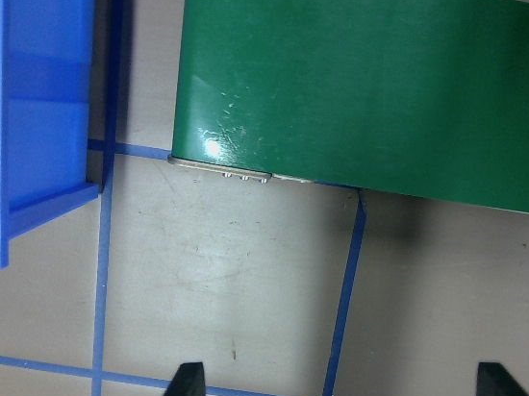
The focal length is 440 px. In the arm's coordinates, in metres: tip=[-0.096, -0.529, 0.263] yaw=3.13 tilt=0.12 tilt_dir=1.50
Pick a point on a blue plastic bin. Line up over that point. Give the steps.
Blue plastic bin: pixel (48, 12)
Where the gripper would land: (325, 209)
Offset right in the image ≈ -0.196 m
Offset up in the image ≈ 0.162 m
Image right, in the arm's axes = (cos(yaw), sin(yaw)) = (cos(3.13), sin(3.13)) = (-1.000, 0.012)
Image up, in the arm's axes = (-sin(yaw), cos(yaw)) = (-0.012, -1.000)
Move = offset right * image right + offset up * image up = -0.196 * (-1.000, 0.012) + 0.162 * (-0.012, -1.000) = (0.194, -0.164) m
Goal = tip + move = (-0.096, -0.529) + (0.194, -0.164) = (0.098, -0.693) m
Length of the move = sqrt(0.194^2 + (-0.164)^2) = 0.254 m
Lined up before moving (within 0.02 m)? 0.254 >= 0.02, so no
